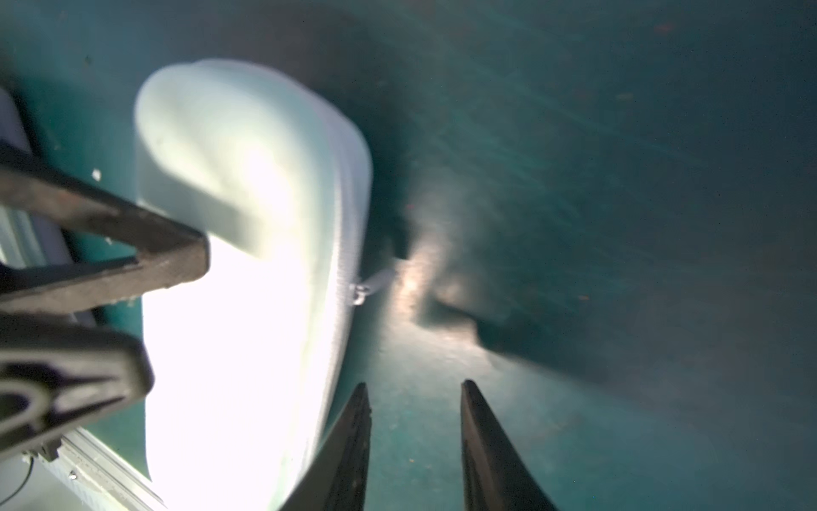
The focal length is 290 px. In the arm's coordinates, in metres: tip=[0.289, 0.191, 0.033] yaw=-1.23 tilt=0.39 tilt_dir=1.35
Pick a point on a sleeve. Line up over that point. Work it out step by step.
Sleeve: pixel (247, 265)
Where the gripper would land: (429, 358)
Offset right in the picture ≈ -0.053 m
Offset up in the picture ≈ 0.043 m
Picture right, in the arm's axes = (cos(yaw), sin(yaw)) = (cos(-1.23), sin(-1.23)) = (0.334, -0.942)
Picture up, in the arm's axes = (-sin(yaw), cos(yaw)) = (0.942, 0.334)
Move = offset right * picture right + offset up * picture up = -0.053 * (0.334, -0.942) + 0.043 * (0.942, 0.334) = (0.023, 0.064) m
Target = tip + move = (0.289, 0.191) + (0.023, 0.064) = (0.312, 0.255) m
Length of the move = sqrt(0.023^2 + 0.064^2) = 0.068 m
Lined up before moving (within 0.02 m)? 0.068 >= 0.02, so no
